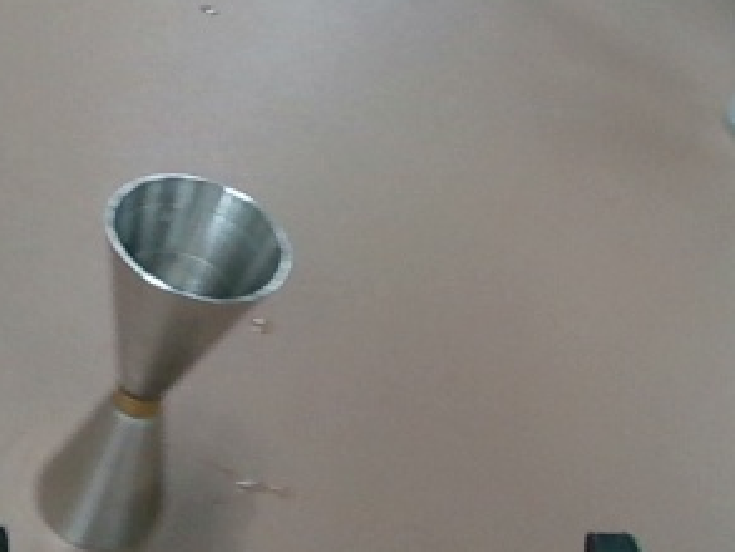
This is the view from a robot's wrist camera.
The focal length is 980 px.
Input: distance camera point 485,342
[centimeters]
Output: 45.3 centimetres.
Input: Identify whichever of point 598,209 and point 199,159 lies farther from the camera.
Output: Point 598,209.
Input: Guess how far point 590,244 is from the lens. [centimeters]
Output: 55.2 centimetres.
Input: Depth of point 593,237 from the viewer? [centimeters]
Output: 55.8 centimetres.
